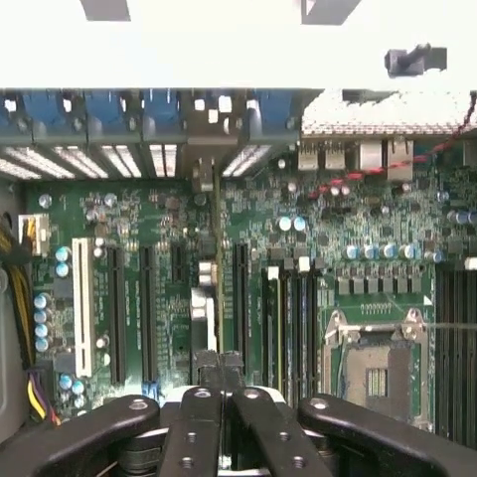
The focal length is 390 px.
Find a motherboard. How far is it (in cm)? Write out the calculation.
Pixel: (309, 272)
Opposite edges: (35, 298), (436, 288)
Size in pixels = √((436 - 35)² + (298 - 288)²) = 401 px
True size ≈ 27.1 cm
Distance from the camera = focal length · true size / size in pixels = 390 · 27.1 / 401 = 26.4 cm
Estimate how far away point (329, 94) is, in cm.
16.3
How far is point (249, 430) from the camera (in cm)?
9.2
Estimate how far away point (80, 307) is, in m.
0.245
